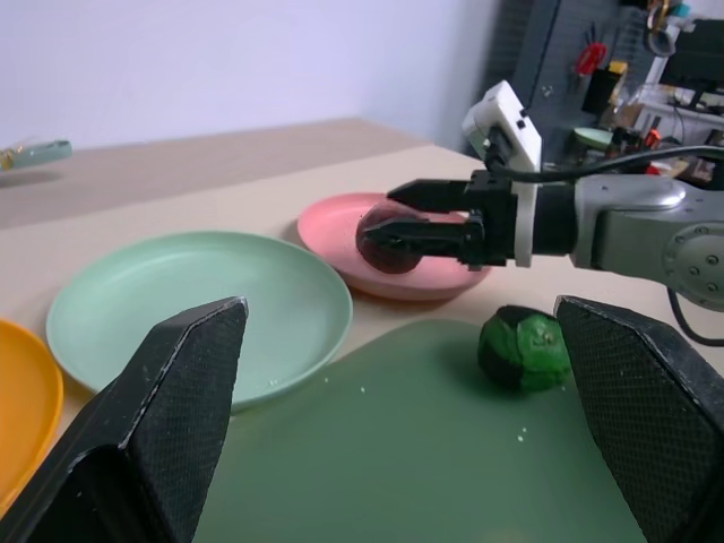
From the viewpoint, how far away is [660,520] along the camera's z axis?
0.221ft

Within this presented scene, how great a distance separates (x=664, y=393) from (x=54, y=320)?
0.315m

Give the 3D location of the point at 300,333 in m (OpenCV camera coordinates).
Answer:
(-0.043, 0.042, 0.315)

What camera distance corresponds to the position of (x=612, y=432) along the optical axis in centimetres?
8.0

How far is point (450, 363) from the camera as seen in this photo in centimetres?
31.0

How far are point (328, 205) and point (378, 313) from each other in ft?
0.567

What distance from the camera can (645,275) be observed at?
0.892ft

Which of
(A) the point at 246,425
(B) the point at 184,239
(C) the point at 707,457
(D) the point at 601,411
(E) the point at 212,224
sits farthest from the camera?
(E) the point at 212,224

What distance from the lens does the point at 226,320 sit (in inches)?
3.52

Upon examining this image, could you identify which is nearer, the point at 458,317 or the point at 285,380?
the point at 285,380

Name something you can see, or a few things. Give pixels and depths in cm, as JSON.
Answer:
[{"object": "pink plate", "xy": [341, 226], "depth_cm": 46.7}, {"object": "dark red ball", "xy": [388, 258], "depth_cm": 35.4}]

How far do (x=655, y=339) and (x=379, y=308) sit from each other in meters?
0.296

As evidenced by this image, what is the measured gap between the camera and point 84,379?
241mm

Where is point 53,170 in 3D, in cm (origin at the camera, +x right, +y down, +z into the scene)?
(-35.4, -11.8, 50.9)

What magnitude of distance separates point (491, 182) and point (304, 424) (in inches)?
7.75

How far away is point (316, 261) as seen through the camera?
1.205 feet

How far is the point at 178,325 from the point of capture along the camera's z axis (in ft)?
0.249

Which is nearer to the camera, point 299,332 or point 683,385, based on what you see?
point 683,385
